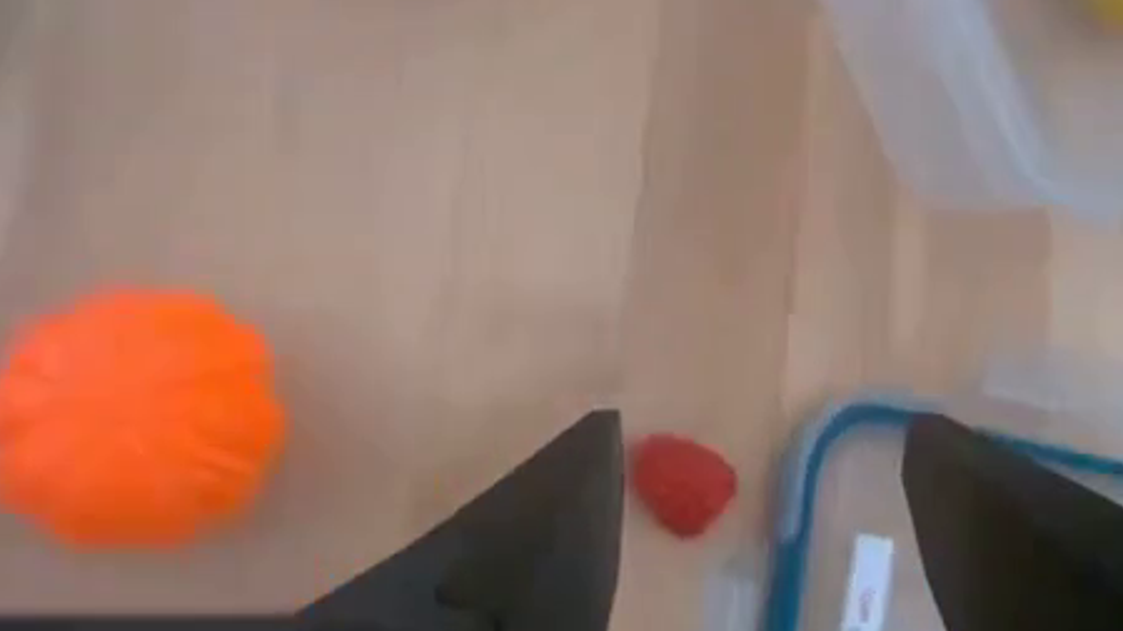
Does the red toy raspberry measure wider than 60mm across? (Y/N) N
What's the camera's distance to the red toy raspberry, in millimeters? 204mm
